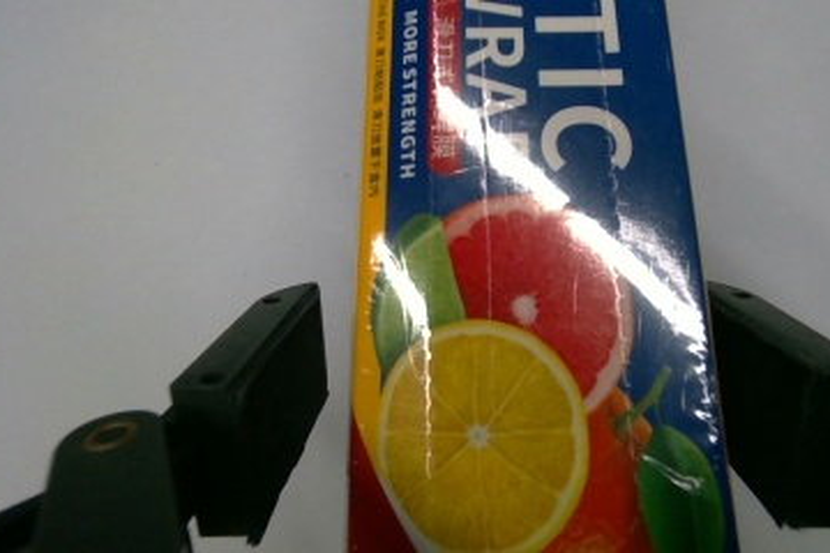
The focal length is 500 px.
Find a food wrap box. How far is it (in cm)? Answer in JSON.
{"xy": [538, 434], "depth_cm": 6.8}
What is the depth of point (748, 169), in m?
0.135
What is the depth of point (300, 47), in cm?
15.2
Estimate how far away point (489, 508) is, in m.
0.067
